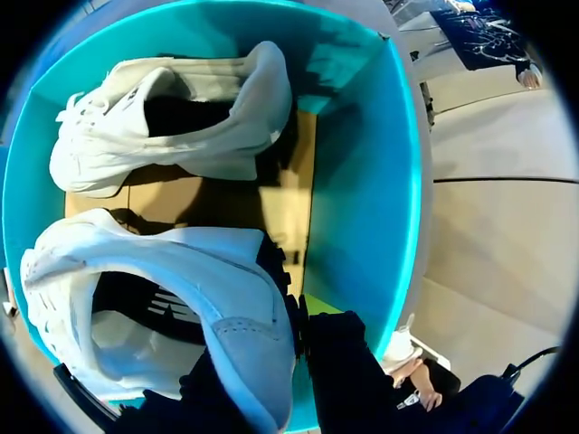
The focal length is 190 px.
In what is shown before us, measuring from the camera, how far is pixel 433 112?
1.106m

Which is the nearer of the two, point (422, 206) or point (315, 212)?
point (315, 212)

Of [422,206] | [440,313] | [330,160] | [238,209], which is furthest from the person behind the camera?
[440,313]

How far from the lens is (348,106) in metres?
0.133

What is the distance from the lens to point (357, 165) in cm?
12.5

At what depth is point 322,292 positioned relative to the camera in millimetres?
163

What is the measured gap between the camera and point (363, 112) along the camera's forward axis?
0.375 ft

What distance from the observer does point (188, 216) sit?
0.180 metres

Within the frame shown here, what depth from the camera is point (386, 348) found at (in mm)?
85

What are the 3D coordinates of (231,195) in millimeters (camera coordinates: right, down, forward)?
(-58, -26, 189)

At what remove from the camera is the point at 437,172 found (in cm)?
89.2

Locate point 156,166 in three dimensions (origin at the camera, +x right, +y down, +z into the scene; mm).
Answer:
(-143, -59, 167)

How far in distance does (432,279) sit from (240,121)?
58.09 inches

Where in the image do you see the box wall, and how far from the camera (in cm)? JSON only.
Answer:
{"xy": [366, 182], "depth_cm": 11.5}

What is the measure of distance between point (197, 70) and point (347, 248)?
0.174m

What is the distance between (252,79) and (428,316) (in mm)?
1465

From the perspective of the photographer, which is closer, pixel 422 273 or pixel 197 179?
pixel 197 179

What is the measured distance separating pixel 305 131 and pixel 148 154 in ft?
0.540

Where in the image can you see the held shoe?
(163,297)
